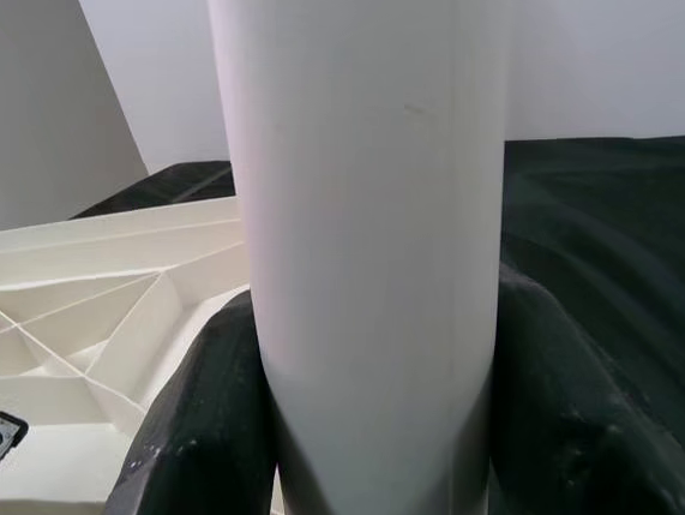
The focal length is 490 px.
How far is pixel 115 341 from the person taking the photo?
11.46 inches

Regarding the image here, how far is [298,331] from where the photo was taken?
6.1cm

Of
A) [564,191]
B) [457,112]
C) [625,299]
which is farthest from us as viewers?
[564,191]

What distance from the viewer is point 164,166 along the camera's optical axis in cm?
81.1

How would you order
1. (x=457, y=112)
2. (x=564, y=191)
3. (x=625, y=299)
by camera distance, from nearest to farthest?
(x=457, y=112) → (x=625, y=299) → (x=564, y=191)

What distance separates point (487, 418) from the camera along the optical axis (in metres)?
0.069

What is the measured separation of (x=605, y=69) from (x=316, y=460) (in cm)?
45.3

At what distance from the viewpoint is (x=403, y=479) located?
0.216 ft

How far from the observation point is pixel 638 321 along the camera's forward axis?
0.789ft

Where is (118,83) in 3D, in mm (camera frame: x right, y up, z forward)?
(-366, 284, 781)

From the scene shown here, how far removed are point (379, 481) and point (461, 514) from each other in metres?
0.014

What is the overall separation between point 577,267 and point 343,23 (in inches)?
10.57

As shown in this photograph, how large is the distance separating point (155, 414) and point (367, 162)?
40 millimetres

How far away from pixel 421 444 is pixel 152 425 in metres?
0.034

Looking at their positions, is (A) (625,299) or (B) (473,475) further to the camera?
(A) (625,299)

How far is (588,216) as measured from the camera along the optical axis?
338 millimetres

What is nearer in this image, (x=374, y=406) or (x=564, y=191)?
(x=374, y=406)

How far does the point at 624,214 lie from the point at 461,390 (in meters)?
0.325

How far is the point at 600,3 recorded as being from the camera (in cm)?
39.6

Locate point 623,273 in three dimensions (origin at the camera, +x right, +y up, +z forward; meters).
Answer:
(0.155, -0.009, 0.274)

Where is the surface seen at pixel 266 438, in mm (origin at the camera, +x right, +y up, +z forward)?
(-11, -25, 68)

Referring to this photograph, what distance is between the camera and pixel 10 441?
0.538 feet
